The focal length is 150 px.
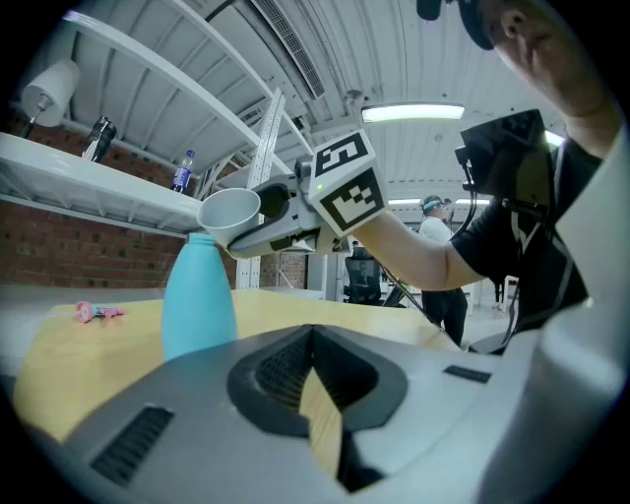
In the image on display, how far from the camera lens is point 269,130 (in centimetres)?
65.1

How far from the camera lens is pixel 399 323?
27.5 centimetres

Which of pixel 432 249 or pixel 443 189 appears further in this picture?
pixel 443 189

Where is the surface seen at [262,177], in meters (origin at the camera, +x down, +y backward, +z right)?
(-0.355, -0.648, -0.247)

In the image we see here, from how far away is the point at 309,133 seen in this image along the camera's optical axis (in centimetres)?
164.7

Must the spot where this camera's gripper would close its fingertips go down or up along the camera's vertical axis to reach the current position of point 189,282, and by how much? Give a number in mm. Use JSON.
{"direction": "up", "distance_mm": 27}

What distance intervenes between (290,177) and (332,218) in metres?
0.11

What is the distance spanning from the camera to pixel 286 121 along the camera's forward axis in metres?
0.82

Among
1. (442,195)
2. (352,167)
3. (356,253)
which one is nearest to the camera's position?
(352,167)

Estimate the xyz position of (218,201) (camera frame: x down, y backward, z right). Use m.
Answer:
(-0.067, -0.172, -0.127)

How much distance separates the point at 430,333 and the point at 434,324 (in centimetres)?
5.7

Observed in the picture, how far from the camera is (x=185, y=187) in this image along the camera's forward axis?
41.8 centimetres

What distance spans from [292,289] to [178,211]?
4.124 ft

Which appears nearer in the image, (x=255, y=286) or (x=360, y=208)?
(x=360, y=208)

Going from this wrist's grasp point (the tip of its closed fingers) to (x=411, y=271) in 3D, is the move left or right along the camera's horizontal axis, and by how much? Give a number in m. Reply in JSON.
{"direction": "right", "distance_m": 0.159}

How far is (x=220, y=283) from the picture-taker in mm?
131

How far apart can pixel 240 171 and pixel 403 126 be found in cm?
233.6

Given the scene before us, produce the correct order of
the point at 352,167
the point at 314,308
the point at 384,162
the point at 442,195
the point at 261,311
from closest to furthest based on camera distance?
the point at 352,167 < the point at 261,311 < the point at 314,308 < the point at 384,162 < the point at 442,195

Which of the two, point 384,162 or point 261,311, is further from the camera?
point 384,162

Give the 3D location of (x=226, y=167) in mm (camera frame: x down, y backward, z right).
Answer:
(-756, -1122, -781)

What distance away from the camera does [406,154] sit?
2.14 meters

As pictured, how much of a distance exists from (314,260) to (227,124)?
6.963 ft

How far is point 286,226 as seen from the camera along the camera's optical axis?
0.16 metres

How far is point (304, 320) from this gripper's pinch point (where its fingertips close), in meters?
0.21

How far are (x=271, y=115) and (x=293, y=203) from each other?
0.88 meters

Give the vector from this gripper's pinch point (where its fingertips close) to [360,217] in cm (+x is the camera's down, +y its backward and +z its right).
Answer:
(-8.9, -3.6, 4.0)

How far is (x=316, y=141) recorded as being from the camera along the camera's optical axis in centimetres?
209.7
